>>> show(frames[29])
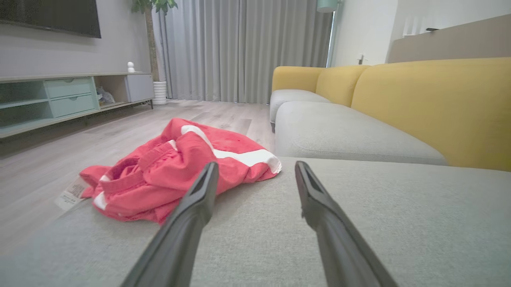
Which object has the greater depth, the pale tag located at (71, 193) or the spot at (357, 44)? the spot at (357, 44)
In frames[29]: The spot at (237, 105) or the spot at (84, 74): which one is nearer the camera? the spot at (84, 74)
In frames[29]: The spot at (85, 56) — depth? 2.00 m
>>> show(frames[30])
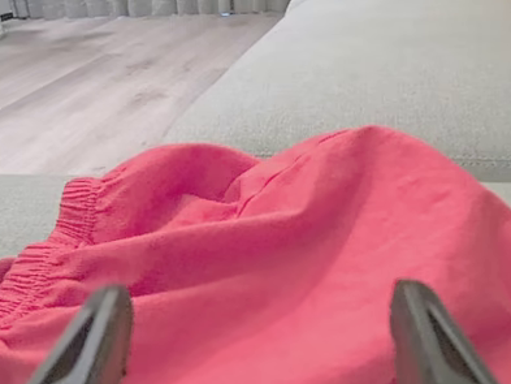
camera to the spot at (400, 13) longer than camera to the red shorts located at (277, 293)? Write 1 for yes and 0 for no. 1
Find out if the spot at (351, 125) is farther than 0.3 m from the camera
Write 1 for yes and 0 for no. 1
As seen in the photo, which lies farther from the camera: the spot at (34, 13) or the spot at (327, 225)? the spot at (34, 13)
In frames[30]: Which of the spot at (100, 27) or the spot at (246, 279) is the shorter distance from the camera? the spot at (246, 279)
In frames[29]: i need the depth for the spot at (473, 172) 0.45 m
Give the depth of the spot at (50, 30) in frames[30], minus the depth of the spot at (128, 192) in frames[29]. 3.25 m
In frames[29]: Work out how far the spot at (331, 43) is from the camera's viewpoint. 3.14 m
